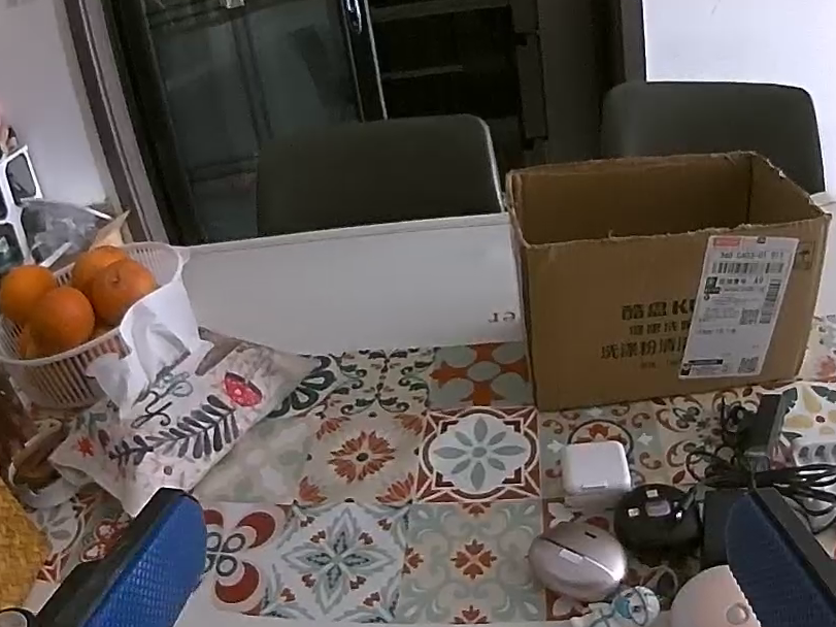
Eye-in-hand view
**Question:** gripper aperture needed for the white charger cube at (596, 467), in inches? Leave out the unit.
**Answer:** 1.8

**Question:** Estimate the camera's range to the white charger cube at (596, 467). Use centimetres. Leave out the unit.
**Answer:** 41.8

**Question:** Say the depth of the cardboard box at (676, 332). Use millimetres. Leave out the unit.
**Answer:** 462

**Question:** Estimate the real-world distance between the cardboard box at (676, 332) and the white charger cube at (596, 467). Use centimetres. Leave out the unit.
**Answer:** 12.3

